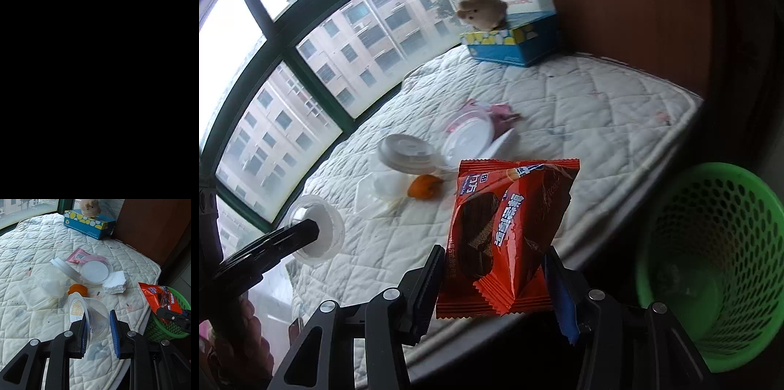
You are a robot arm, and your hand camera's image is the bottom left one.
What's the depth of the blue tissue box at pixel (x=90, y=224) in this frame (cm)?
About 44.3 cm

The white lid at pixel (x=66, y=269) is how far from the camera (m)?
About 0.228 m

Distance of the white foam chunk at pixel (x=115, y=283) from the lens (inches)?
About 11.6 in

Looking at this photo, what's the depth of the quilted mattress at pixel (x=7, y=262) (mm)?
About 285 mm

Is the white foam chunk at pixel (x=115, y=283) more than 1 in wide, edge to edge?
Yes

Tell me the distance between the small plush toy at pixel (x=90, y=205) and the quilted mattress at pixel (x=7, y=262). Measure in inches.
About 14.7 in

